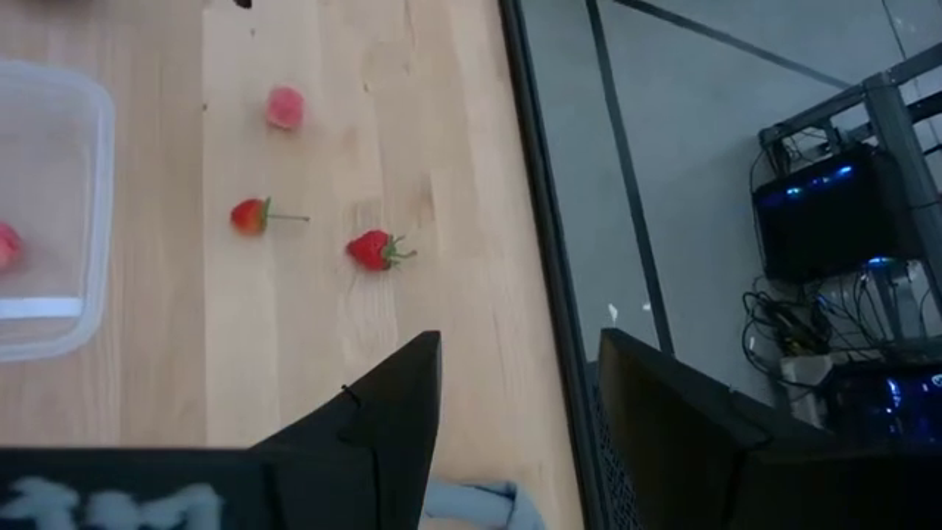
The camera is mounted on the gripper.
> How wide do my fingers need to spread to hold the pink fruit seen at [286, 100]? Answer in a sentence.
Edge to edge, the pink fruit seen at [286, 100] spans 28 millimeters.
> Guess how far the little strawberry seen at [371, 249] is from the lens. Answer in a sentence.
The z-distance from the camera to the little strawberry seen at [371, 249] is 379 millimeters.
